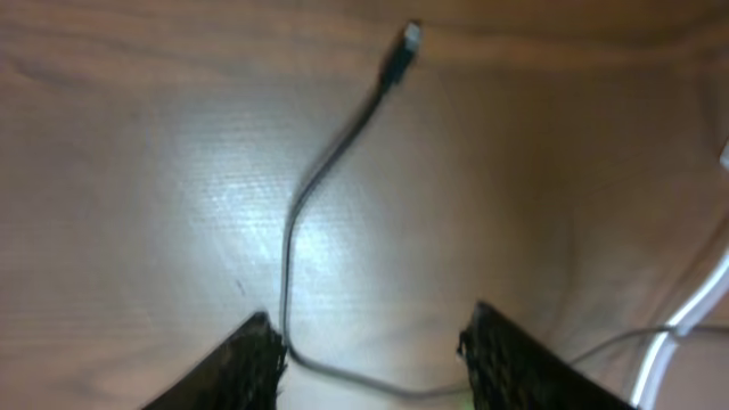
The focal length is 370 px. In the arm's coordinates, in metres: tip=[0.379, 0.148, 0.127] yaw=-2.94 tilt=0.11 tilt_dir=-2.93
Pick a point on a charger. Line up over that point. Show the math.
Charger: at (396, 62)
Spot straight below the gripper: (335, 165)
Error right in the picture: about 0.033 m
Error up in the picture: about 0.058 m
Picture right, in the arm's axes = (cos(yaw), sin(yaw)) = (cos(-2.94), sin(-2.94)) = (-0.980, -0.200)
Picture up, in the arm's axes = (-sin(yaw), cos(yaw)) = (0.200, -0.980)
Move = error right * picture right + error up * picture up = 0.033 * (-0.980, -0.200) + 0.058 * (0.200, -0.980) = (-0.021, -0.063) m
Goal = tip + move = (0.379, 0.148) + (-0.021, -0.063) = (0.358, 0.085) m
Distance to move = sqrt((-0.021)^2 + (-0.063)^2) = 0.066 m
Lined up before the move (within 0.02 m)? 0.066 >= 0.02, so no
